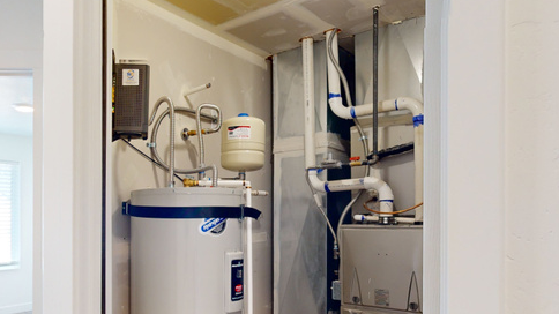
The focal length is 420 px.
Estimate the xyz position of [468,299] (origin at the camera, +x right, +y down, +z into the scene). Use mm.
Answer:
(196, 163, 536)

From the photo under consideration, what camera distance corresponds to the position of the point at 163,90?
7.03ft

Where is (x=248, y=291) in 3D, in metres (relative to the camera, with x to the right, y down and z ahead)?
(-0.13, 0.51, 1.58)

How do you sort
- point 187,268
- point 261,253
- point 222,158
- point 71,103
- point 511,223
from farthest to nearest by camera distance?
point 261,253
point 222,158
point 187,268
point 71,103
point 511,223

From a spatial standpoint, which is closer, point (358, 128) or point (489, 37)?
point (489, 37)

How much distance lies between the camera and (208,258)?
1.59 meters

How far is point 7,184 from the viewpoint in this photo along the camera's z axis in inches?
191

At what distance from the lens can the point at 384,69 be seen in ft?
9.22

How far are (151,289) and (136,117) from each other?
2.25 ft

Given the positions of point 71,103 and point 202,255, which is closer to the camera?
point 71,103

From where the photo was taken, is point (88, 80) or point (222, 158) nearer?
point (88, 80)

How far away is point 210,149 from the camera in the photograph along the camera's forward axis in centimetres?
249

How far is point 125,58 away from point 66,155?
40.4 inches

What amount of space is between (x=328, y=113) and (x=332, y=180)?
1.35 feet

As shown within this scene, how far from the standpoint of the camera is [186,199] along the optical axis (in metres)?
1.57

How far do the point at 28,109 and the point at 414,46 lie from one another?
3330 millimetres

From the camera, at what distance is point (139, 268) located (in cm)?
164

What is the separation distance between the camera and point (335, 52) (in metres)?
2.79

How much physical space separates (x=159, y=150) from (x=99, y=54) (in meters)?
1.02

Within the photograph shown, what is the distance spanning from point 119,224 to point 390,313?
1.46 metres

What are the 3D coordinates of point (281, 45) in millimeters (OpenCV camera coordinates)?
(-46, -692, 2940)

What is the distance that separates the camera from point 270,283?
278 cm

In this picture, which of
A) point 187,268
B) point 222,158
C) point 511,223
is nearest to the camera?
point 511,223
